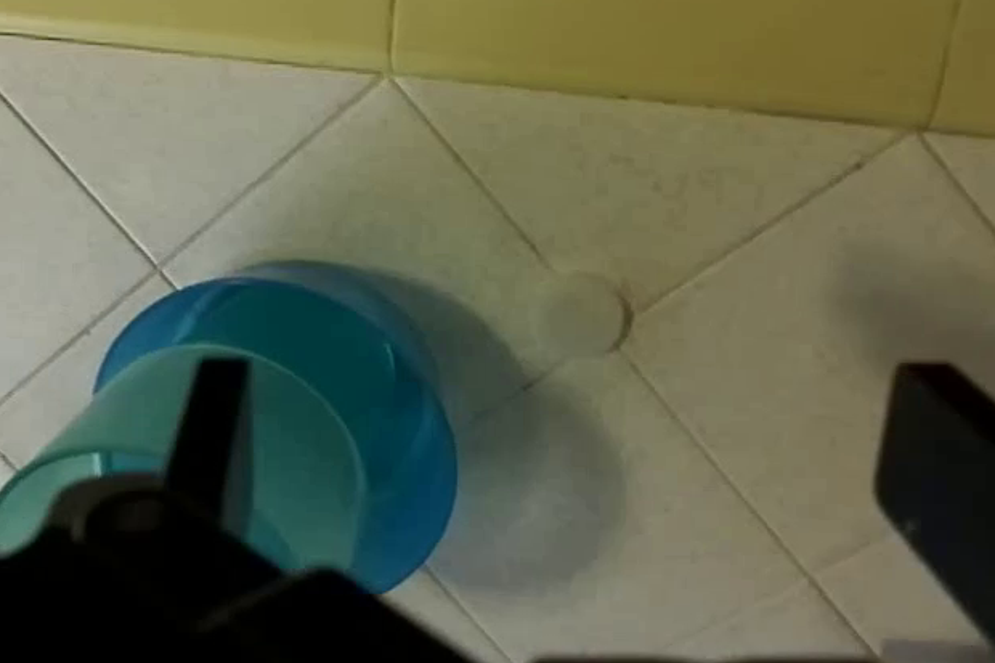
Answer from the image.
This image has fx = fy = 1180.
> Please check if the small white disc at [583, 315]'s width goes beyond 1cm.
yes
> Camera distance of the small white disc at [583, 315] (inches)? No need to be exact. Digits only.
15
